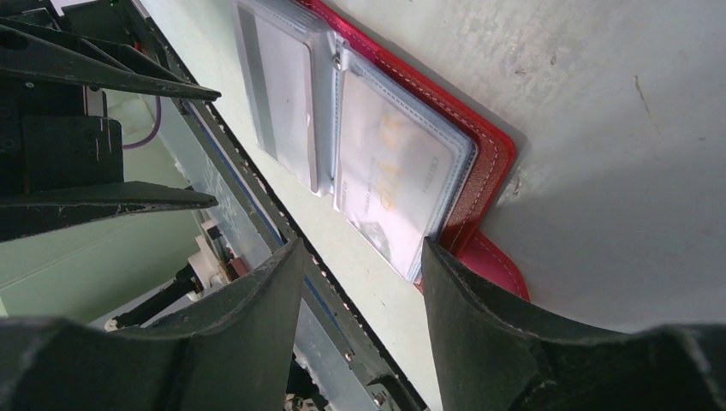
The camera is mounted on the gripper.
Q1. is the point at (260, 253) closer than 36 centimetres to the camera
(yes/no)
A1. No

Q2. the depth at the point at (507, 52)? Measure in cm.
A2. About 9 centimetres from the camera.

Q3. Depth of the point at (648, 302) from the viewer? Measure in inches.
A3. It's 4 inches away.

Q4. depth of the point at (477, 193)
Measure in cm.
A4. The point at (477, 193) sits about 12 centimetres away.

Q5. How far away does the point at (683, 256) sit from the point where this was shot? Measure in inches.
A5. Roughly 3 inches from the viewpoint.

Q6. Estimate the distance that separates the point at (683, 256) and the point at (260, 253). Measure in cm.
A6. Approximately 49 centimetres.

